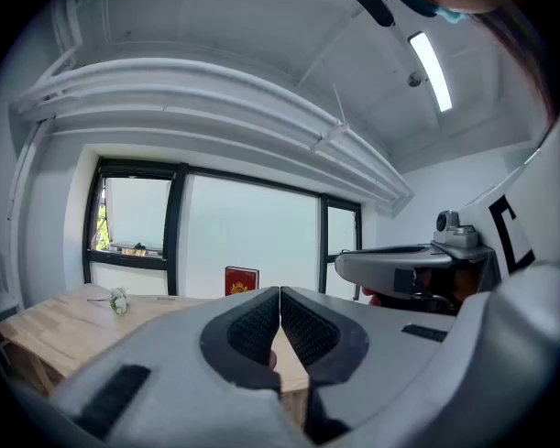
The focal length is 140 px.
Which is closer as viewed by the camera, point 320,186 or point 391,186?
point 320,186

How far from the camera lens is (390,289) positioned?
0.082m

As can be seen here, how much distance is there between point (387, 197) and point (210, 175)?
303.0 cm

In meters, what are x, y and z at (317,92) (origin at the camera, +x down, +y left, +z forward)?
(-1.944, -0.569, 1.535)

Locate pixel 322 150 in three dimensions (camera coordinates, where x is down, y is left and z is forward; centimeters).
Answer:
(-69.0, -40.0, 117.7)

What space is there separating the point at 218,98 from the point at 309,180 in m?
1.101

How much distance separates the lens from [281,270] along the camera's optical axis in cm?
151.1

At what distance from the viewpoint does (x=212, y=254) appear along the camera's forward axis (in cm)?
119.8

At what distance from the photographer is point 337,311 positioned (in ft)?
0.214

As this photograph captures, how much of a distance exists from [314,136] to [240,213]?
39.06 inches

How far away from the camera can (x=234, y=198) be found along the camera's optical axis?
1.333m

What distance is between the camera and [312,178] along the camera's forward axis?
1.391 meters

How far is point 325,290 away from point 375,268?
187.1cm

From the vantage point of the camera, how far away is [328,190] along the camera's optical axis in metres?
1.663

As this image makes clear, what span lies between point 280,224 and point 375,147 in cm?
249.4

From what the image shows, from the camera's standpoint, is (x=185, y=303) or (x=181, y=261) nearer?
(x=185, y=303)

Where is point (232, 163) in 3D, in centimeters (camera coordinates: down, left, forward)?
(-51.5, 40.6, 107.9)

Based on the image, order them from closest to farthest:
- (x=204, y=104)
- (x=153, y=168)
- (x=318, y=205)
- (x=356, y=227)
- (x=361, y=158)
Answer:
(x=204, y=104)
(x=153, y=168)
(x=361, y=158)
(x=318, y=205)
(x=356, y=227)

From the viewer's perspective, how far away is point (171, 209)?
0.972 metres

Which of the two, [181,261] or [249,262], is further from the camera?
[249,262]

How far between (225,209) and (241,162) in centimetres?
48.0

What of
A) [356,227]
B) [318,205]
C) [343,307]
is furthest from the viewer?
[356,227]

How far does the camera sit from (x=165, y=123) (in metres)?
0.733
